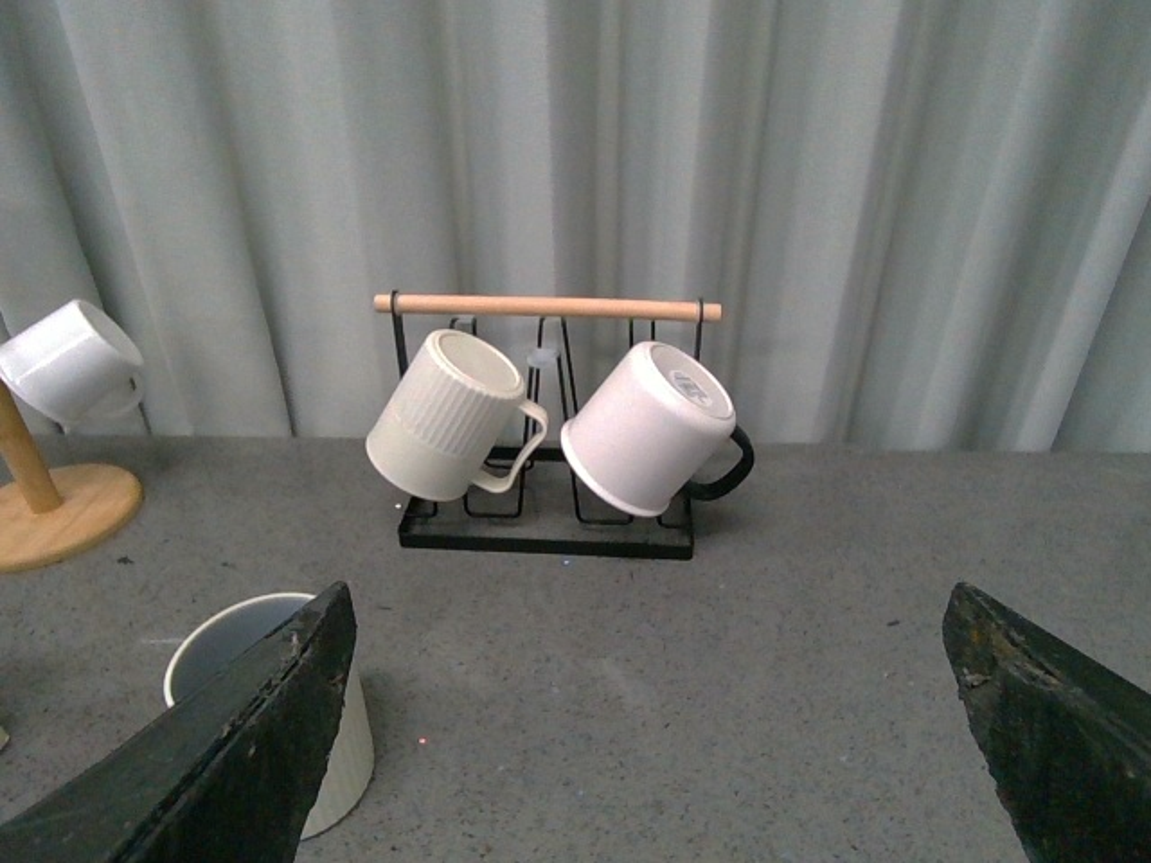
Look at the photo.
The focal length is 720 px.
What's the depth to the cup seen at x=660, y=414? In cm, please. ~44.7 cm
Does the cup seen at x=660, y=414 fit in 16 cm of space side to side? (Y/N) Y
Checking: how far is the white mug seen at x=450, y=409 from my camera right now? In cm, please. ~46.4 cm
